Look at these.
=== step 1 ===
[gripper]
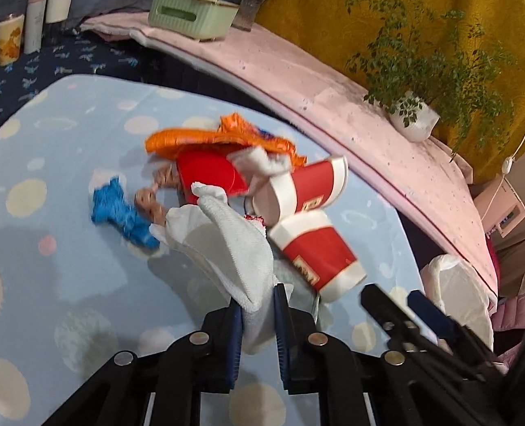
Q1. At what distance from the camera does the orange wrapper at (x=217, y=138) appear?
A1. It's roughly 22 centimeters from the lens.

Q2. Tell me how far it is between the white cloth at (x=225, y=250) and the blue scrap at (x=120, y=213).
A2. Just about 12 centimeters.

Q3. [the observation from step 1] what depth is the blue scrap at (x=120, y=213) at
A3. 18 centimeters.

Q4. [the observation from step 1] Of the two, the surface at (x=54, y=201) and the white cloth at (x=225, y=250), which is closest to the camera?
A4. The white cloth at (x=225, y=250), it seems.

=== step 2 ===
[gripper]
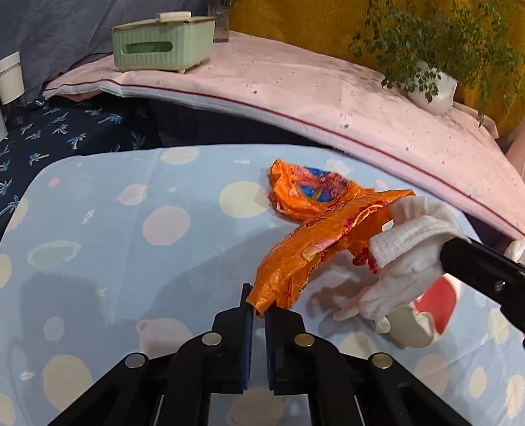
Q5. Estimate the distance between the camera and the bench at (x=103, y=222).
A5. Roughly 22 centimeters from the viewpoint.

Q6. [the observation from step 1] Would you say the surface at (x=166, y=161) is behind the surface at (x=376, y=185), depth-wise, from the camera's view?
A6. no

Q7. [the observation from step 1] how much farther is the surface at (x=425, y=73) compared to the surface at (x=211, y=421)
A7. Around 45 centimeters deeper.

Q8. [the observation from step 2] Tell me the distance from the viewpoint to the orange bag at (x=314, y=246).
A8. Its depth is about 11 centimeters.

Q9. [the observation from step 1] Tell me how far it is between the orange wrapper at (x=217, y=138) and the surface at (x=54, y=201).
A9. Around 17 centimeters, point to point.

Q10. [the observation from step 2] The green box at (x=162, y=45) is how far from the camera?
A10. Estimated at 36 centimeters.

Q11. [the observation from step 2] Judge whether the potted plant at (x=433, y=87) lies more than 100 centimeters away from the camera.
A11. no

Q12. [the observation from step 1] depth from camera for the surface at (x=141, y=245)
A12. 19 centimeters or so.

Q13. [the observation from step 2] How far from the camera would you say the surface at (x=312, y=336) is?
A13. It's about 8 centimeters away.

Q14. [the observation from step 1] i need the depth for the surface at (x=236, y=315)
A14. Maybe 9 centimeters.

